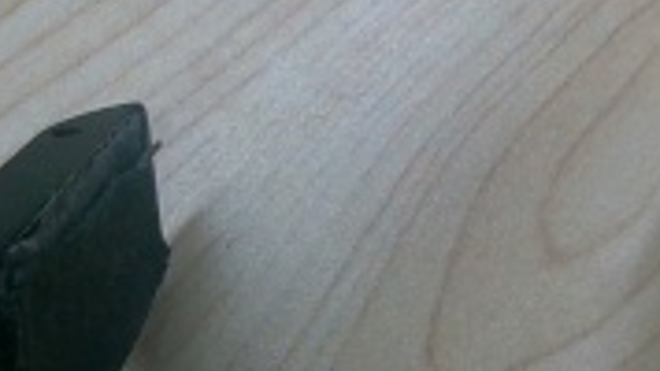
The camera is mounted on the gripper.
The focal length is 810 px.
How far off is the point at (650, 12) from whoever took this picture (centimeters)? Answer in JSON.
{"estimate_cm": 11.5}

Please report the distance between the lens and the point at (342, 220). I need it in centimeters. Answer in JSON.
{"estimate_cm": 10.6}

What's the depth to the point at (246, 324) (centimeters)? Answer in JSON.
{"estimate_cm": 10.1}

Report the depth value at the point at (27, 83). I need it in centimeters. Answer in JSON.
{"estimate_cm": 11.7}

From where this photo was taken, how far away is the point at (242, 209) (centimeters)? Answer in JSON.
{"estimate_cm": 10.7}

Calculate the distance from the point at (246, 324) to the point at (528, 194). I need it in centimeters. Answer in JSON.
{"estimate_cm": 4.0}

